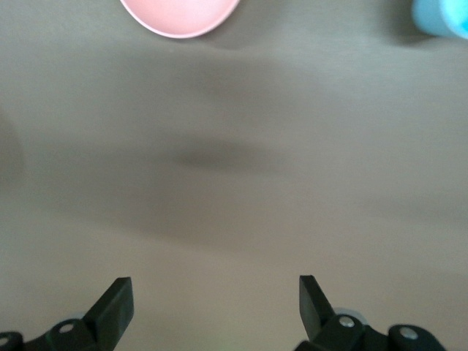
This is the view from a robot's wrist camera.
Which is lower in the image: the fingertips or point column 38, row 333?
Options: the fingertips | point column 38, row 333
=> point column 38, row 333
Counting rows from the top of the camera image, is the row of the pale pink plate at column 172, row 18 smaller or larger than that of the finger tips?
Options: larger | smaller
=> smaller
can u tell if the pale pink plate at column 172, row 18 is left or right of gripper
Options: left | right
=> left
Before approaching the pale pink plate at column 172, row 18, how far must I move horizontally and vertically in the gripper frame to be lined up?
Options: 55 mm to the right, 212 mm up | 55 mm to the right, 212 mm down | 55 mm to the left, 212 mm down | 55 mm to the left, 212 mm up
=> 55 mm to the left, 212 mm up
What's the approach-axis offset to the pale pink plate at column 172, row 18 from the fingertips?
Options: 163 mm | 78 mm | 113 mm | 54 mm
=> 163 mm
